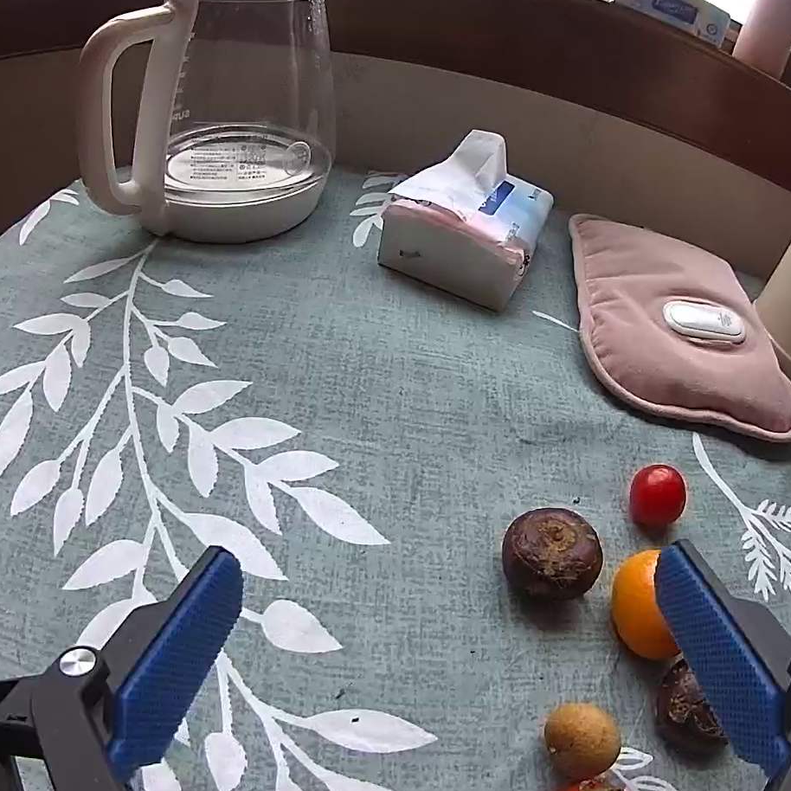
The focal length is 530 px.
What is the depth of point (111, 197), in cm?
26.6
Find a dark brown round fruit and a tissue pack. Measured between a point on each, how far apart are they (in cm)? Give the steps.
Dark brown round fruit: pixel (551, 552), depth ≈ 19.3 cm
Tissue pack: pixel (467, 225), depth ≈ 31.6 cm
Gap across the image ≈ 16.7 cm
Depth gap = 31.6 - 19.3 = 12.3 cm
Distance = √(gap across the image² + depth gap²) = √(16.7² + 12.3²) = 20.7 cm
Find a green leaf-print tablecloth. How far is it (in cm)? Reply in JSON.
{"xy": [368, 389], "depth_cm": 25.6}
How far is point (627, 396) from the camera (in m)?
0.29
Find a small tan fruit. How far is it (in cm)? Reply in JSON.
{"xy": [581, 738], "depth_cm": 14.1}
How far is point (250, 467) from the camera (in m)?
0.21
